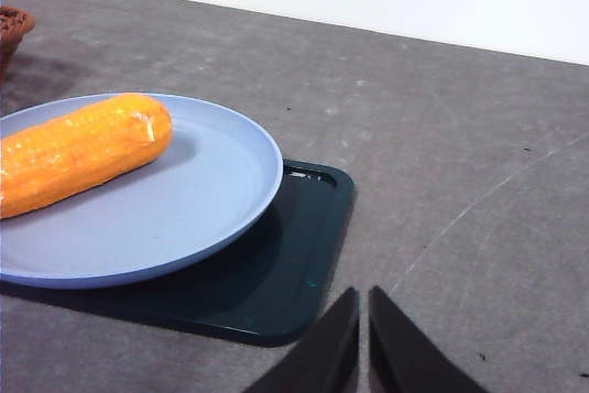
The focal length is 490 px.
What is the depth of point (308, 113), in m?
0.472
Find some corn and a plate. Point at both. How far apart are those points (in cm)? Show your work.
Corn: at (77, 153), depth: about 29.5 cm
Plate: at (210, 196), depth: about 33.2 cm
Difference across the image: about 7.2 cm
Depth difference = 33.2 - 29.5 = 3.7 cm
Distance = sqrt(difference across the image^2 + depth difference^2) = sqrt(7.2^2 + 3.7^2) = 8.1 cm
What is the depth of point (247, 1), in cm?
72.7
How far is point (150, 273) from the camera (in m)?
0.244
